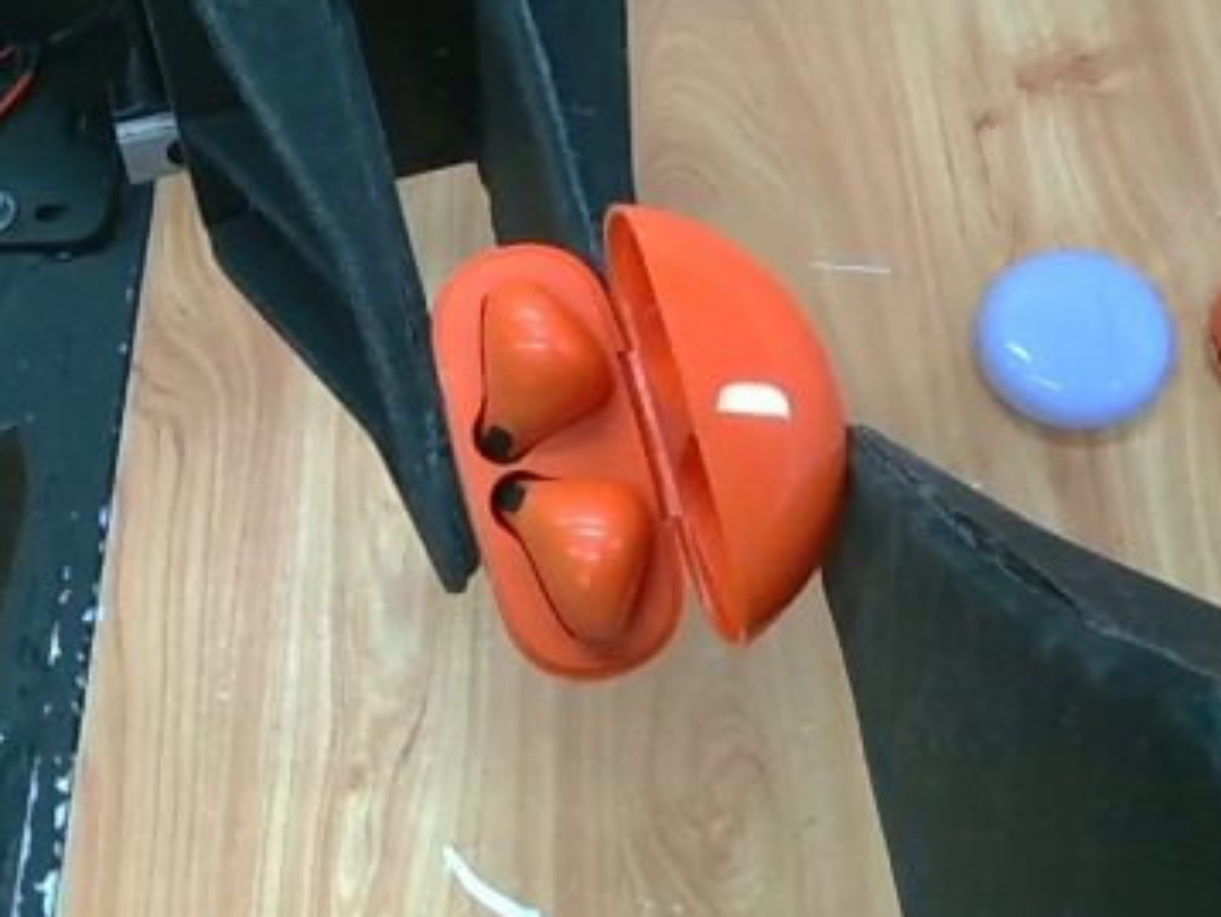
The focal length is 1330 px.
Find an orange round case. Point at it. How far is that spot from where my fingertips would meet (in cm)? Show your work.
Where the fingertips would meet: at (413, 459), depth ≈ 14.9 cm
Orange round case: at (642, 414), depth ≈ 14.0 cm
Ahead = object depth - fingertip depth = 14.0 - 14.9 = -0.9 cm
Right of the fingertips ≈ 2.4 cm
Down from the fingertips ≈ -0.6 cm
Straight-line distance = sqrt(ahead^2 + right^2 + down^2) = sqrt((-0.9)^2 + 2.4^2 + (-0.6)^2) = 2.6 cm
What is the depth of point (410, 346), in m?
0.161
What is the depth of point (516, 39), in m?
0.167
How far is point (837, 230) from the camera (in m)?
0.390
